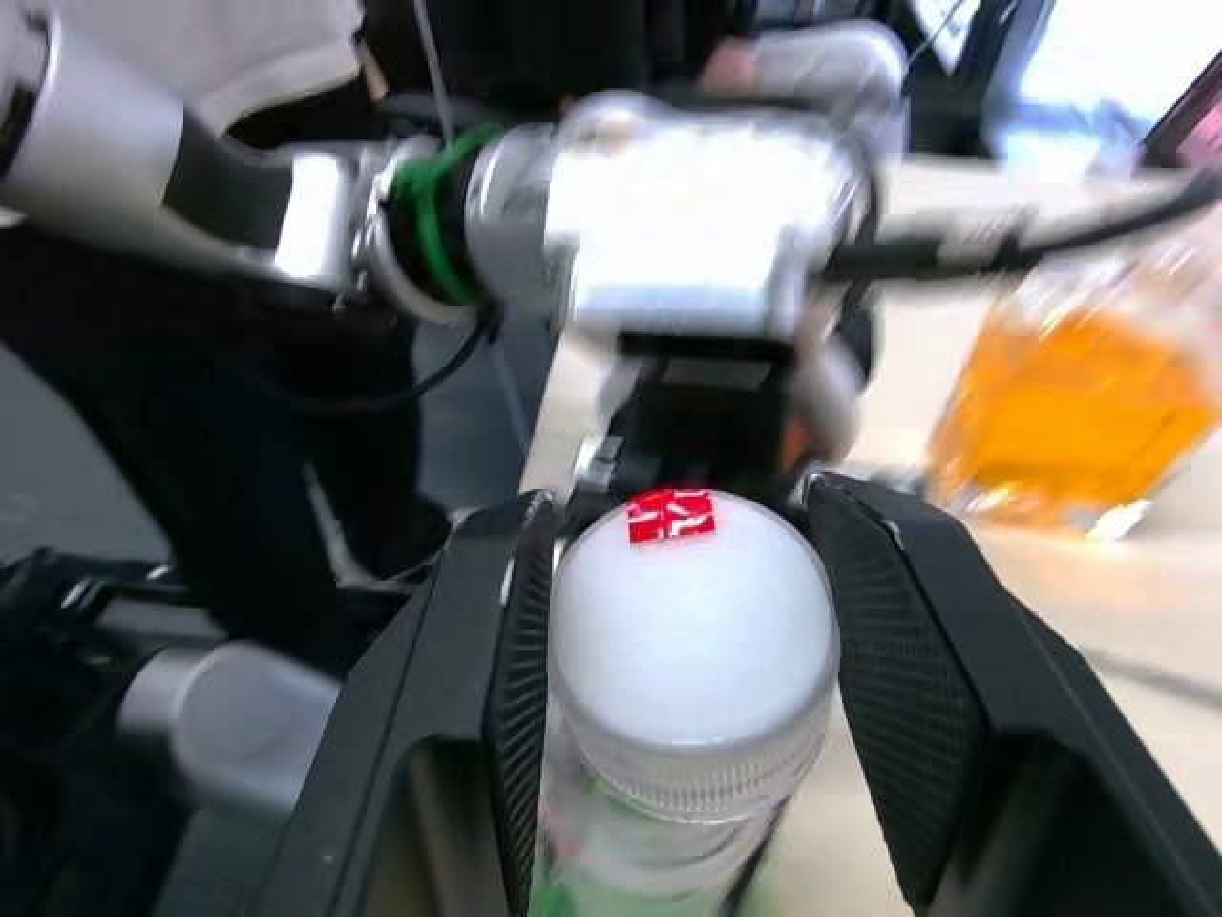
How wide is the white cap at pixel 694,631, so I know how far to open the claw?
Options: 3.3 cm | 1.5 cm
3.3 cm

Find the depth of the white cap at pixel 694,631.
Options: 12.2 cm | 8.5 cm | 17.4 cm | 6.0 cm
8.5 cm

